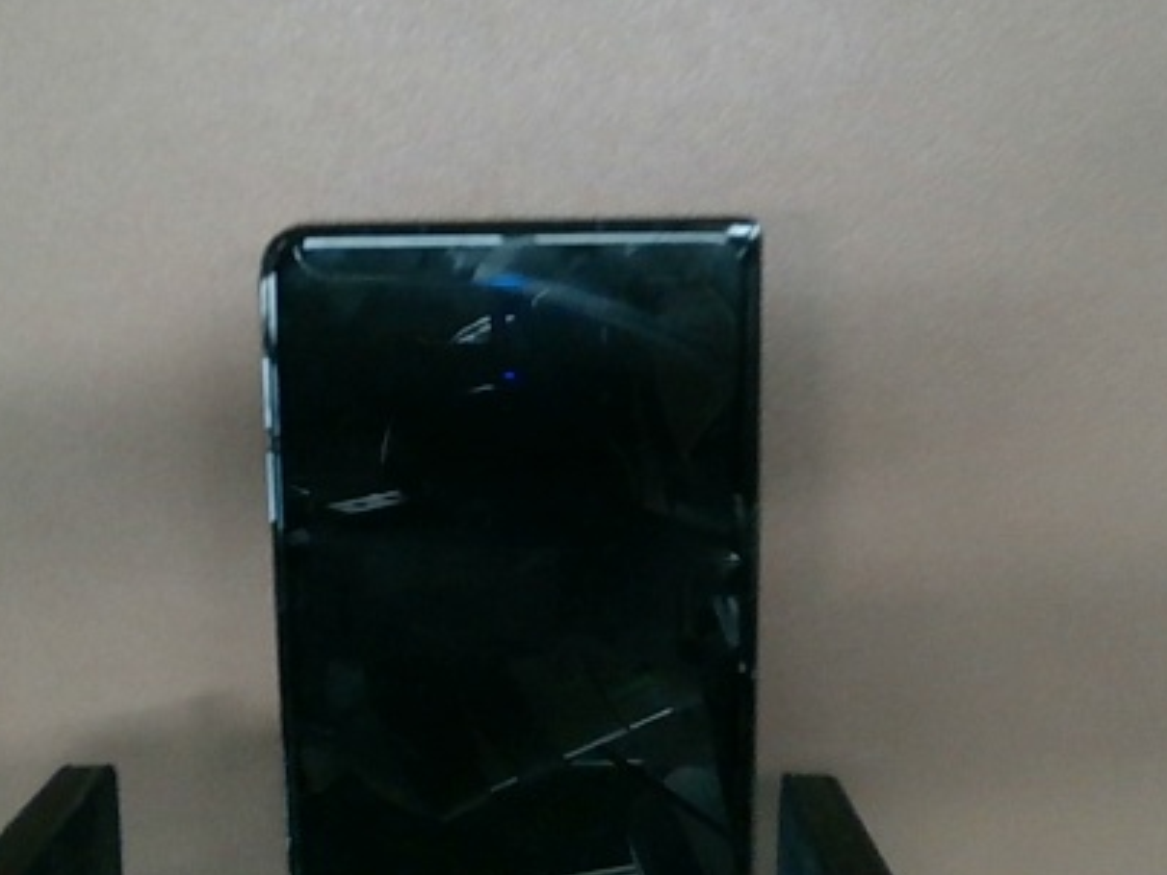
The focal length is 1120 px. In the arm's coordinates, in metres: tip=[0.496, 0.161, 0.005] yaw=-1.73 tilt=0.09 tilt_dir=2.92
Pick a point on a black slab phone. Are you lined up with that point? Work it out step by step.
Black slab phone: at (509, 405)
Going straight down, the gripper lands at: (453, 794)
Error right in the image ~ 0.010 m
Error up in the image ~ 0.058 m
Image right, in the arm's axes = (cos(yaw), sin(yaw)) = (cos(-1.73), sin(-1.73)) = (-0.159, -0.987)
Image up, in the arm's axes = (-sin(yaw), cos(yaw)) = (0.987, -0.159)
Move = error right * image right + error up * image up = 0.010 * (-0.159, -0.987) + 0.058 * (0.987, -0.159) = (0.056, -0.019) m
Target = tip + move = (0.496, 0.161) + (0.056, -0.019) = (0.552, 0.142) m
Length of the move = sqrt(0.056**2 + (-0.019)**2) = 0.059 m
Lined up (within 0.02 m)? 0.059 >= 0.02, so no
